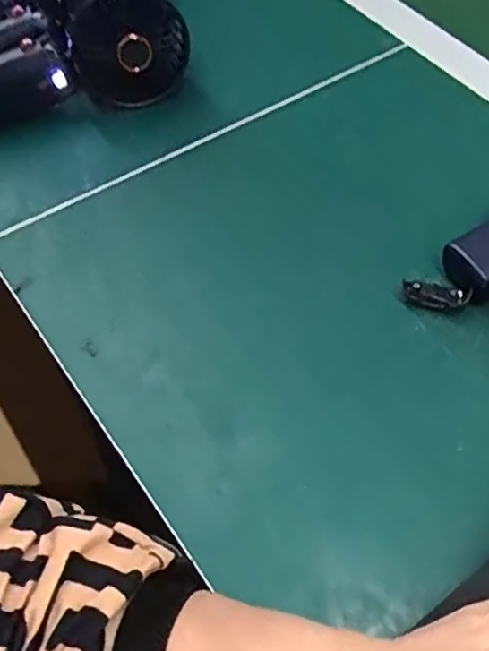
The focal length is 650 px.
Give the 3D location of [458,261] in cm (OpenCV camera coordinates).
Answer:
(14.3, -4.2, 43.7)

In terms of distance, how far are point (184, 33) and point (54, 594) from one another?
0.46 meters

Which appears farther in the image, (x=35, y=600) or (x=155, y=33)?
(x=155, y=33)

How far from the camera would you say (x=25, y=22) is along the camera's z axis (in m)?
0.59

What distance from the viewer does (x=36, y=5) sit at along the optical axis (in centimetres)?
59.6

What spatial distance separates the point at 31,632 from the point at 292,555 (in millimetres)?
144

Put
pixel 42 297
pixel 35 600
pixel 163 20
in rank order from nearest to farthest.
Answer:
1. pixel 35 600
2. pixel 42 297
3. pixel 163 20

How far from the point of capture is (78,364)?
0.43 m

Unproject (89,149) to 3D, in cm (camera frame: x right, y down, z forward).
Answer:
(-13.3, -14.9, 59.0)

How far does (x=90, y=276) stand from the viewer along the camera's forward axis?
1.550 ft

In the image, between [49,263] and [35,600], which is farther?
[49,263]

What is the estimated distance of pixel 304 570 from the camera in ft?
1.09

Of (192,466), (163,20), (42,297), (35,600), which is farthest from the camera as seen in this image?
(163,20)

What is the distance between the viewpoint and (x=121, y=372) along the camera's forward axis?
430mm

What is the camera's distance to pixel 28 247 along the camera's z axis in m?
0.50

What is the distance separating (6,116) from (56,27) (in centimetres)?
8.7

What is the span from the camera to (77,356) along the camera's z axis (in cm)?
43.2

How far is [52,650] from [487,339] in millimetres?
312

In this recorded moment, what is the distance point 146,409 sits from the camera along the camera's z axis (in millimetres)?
413

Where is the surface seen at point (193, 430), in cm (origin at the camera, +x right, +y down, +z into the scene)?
(-3.1, 6.4, 39.4)

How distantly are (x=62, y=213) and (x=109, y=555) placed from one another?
1.099ft

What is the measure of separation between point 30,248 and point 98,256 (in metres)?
0.05
